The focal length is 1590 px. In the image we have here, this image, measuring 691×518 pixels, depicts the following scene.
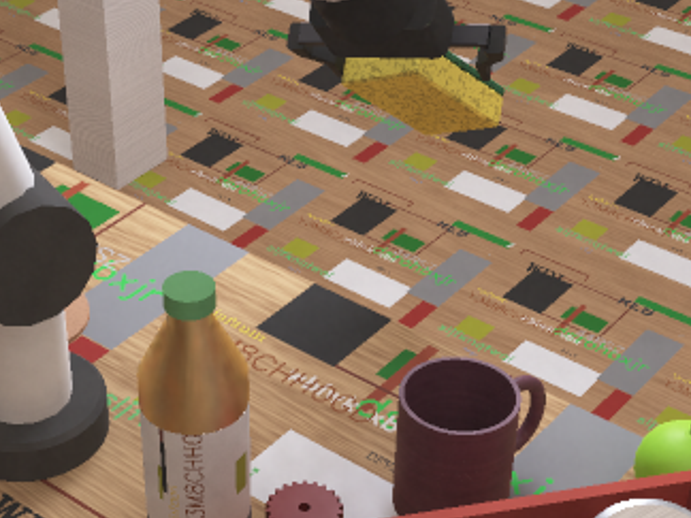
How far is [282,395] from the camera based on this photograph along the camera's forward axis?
44.52 inches

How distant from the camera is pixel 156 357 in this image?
35.60 inches

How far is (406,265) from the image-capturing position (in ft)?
7.54

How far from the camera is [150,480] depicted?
0.95m

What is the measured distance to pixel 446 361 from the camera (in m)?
1.02
